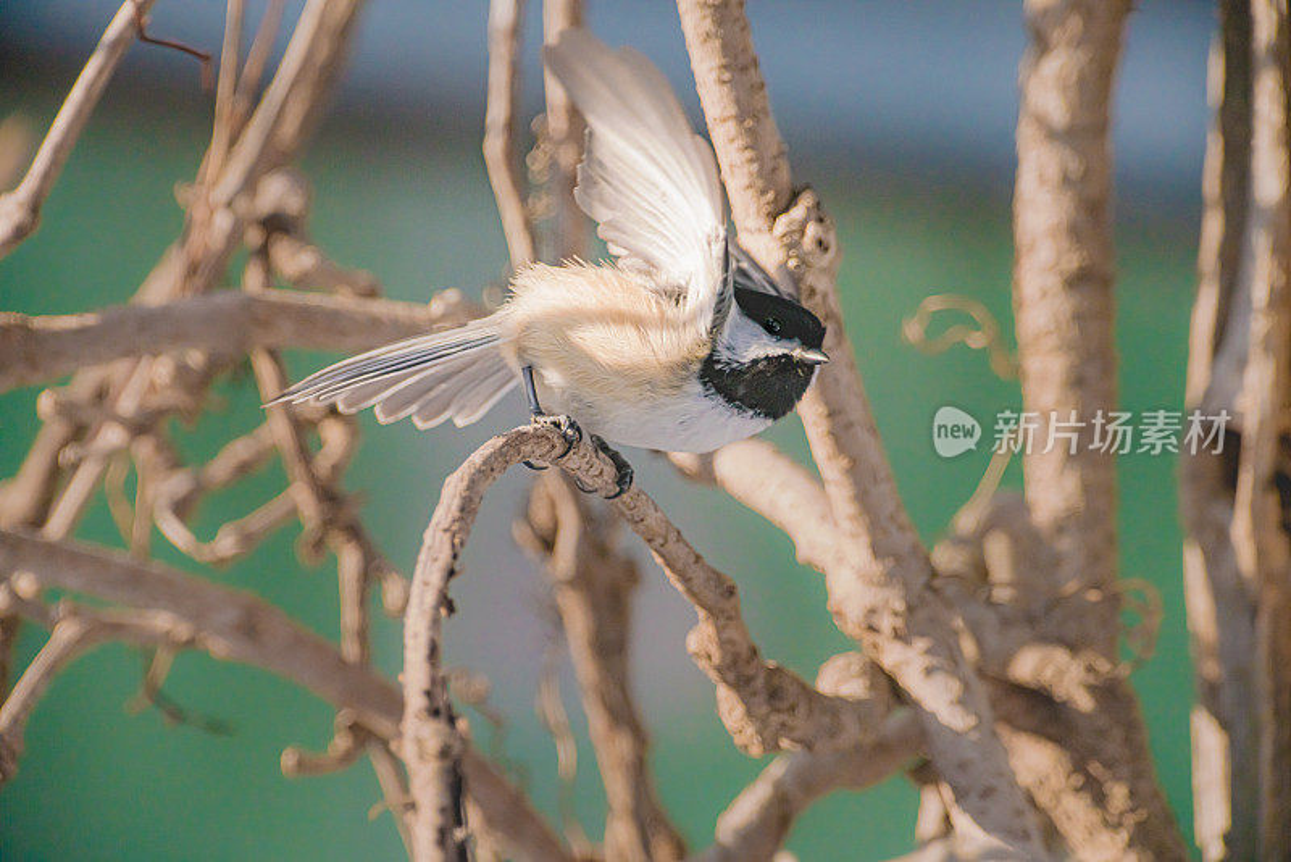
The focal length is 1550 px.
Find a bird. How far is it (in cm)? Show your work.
Pixel: (623, 309)
Endpoints: (275, 401), (725, 221)
Size in the image = sqrt((725 - 275)^2 + (401 - 221)^2) = 485 px
Physical size: about 10.8 cm
Depth = focal length * physical size / size in the image = 1550 * 10.8 / 485 = 34.5 cm
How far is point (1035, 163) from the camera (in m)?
0.49
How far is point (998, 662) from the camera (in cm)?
46.6
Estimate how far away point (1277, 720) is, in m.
0.50
